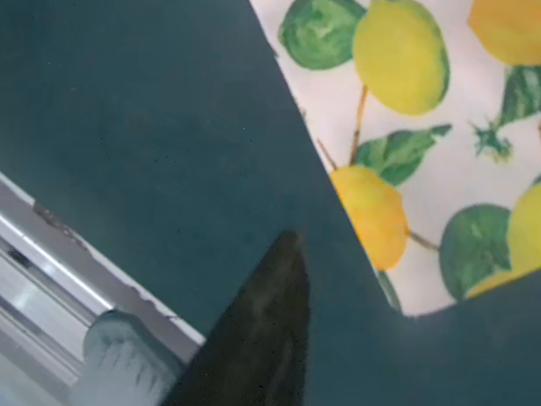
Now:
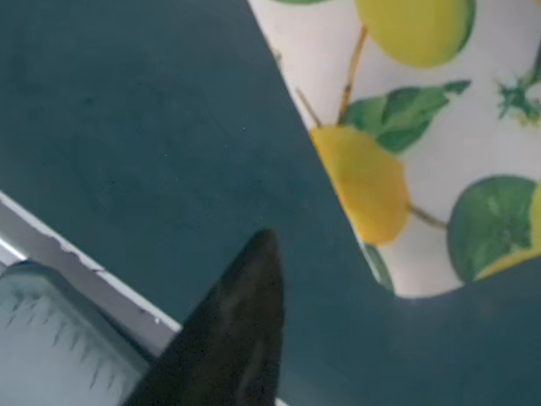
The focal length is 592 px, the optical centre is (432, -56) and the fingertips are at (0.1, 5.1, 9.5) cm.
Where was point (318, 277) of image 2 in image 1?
[348, 313]
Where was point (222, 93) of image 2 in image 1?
[260, 147]
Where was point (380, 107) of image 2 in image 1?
[382, 147]
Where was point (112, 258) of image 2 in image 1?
[181, 303]
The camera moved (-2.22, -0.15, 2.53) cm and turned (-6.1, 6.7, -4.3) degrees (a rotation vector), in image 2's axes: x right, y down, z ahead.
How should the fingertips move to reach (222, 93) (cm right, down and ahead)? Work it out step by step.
In image 1: (260, 147)
Lens distortion: small
Without the rotation = (260, 147) rotated by (6.1, -6.7, 4.3) degrees = (175, 70)
Disparity in x = 175 - 222 = -47 px
Pixels from centre = 175 - 432 = -257 px
Depth = (focal length × move right - pixels from centre × move ahead) / disparity = (592 × (-2.22) - (-257) × 2.53) / (-47) = (-1314.24 - (-650.21)) / (-47) = -664.03 / (-47) = 14.1 cm
Right of the camera ≈ -5.0 cm
Down from the camera ≈ 3.3 cm
Offset = (right, down, depth) - fingertips = (-5.0, 3.3, 14.1) - (0.1, 5.1, 9.5) = (-5.1, -1.8, 4.6) cm
Would closing now pinch that exact spot? no
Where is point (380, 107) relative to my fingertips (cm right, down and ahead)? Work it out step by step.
In image 1: (382, 147)
Lens distortion: small
Without the rotation = (382, 147) rotated by (6.1, -6.7, 4.3) degrees = (301, 75)
Disparity in x = 301 - 380 = -79 px
Pixels from centre = 301 - 432 = -131 px
Depth = (focal length × move right - pixels from centre × move ahead) / disparity = (592 × (-2.22) - (-131) × 2.53) / (-79) = (-1314.24 - (-331.43)) / (-79) = -982.81 / (-79) = 12.4 cm
Right of the camera ≈ -1.1 cm
Down from the camera ≈ 3.2 cm
Offset = (right, down, depth) - fingertips = (-1.1, 3.2, 12.4) - (0.1, 5.1, 9.5) = (-1.2, -1.9, 2.9) cm
Would closing now pinch that exact spot? no
